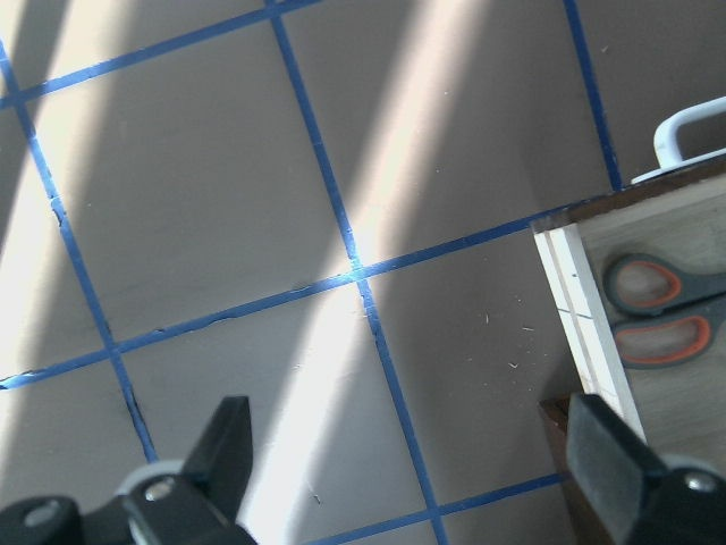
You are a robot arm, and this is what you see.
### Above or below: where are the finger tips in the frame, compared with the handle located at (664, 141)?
Below

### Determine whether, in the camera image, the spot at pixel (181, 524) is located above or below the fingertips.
Below

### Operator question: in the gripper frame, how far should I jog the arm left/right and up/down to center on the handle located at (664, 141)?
Right 16.0 centimeters / up 8.2 centimeters

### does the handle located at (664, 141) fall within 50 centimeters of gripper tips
Yes

